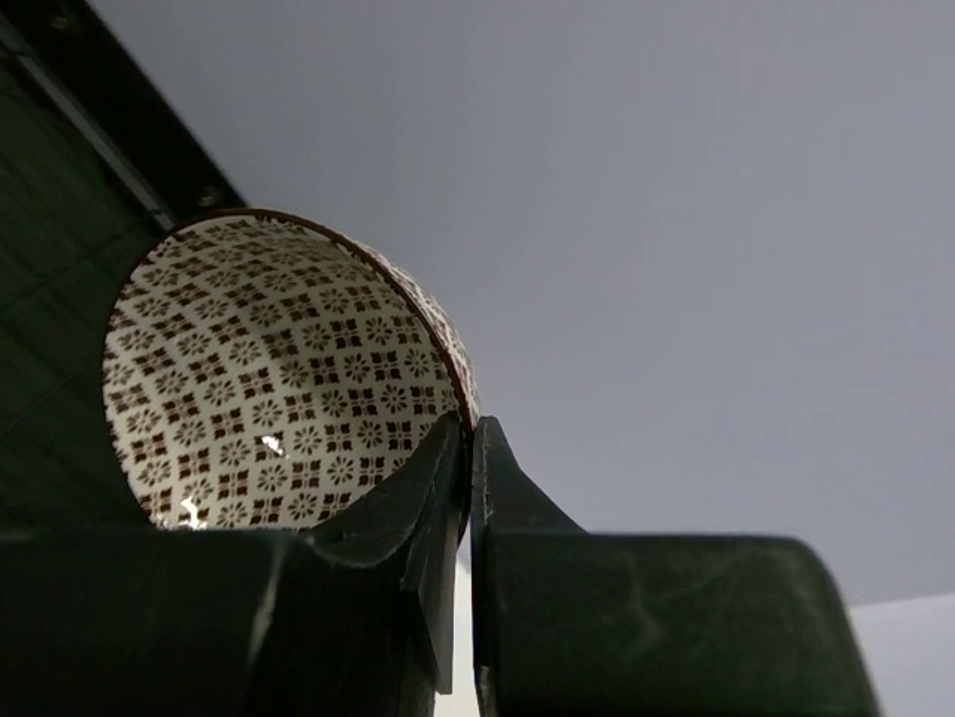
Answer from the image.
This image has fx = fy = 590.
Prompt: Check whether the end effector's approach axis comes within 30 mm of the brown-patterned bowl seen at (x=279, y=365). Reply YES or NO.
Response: NO

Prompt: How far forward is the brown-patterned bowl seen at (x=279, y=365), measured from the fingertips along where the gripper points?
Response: 34 mm

